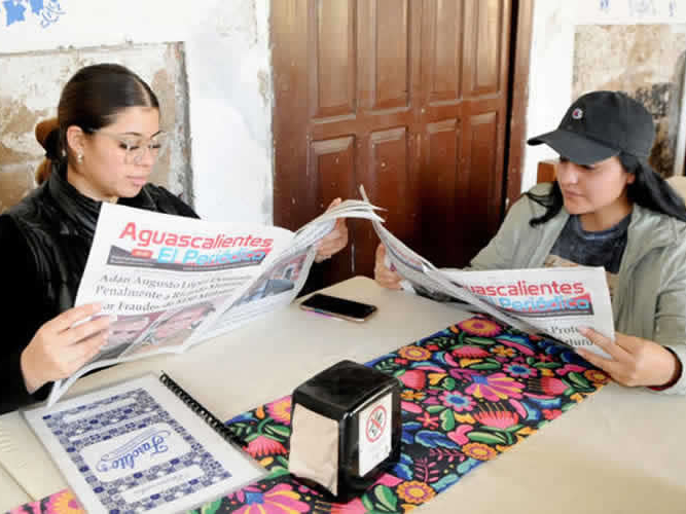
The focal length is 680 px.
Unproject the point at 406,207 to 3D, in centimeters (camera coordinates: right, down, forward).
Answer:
(26, -20, 274)

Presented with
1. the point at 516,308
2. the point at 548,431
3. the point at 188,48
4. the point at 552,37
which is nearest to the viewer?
the point at 548,431

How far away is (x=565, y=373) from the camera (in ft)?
3.51

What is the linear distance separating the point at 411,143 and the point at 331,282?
65 centimetres

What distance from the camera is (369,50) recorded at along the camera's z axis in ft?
8.02

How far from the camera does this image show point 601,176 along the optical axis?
4.40ft

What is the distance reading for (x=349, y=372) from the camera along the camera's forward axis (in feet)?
2.65

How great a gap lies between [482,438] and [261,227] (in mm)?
450

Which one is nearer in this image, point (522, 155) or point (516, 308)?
point (516, 308)

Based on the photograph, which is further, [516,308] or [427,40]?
[427,40]

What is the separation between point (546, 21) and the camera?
3107 mm

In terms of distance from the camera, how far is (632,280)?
4.36 feet

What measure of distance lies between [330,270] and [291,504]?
1738 mm

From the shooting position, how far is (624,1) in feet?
11.4

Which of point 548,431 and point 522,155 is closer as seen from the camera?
point 548,431

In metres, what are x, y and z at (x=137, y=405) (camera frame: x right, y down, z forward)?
(-0.29, 0.21, 0.96)

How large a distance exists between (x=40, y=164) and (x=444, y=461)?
1202mm

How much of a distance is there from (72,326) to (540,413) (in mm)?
650

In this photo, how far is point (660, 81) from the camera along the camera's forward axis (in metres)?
3.96

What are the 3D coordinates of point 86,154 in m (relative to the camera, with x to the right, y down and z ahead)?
(-0.45, -0.18, 1.18)

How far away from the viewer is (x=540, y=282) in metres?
1.03

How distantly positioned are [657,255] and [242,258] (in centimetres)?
78

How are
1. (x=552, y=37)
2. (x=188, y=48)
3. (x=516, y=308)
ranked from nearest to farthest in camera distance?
(x=516, y=308), (x=188, y=48), (x=552, y=37)
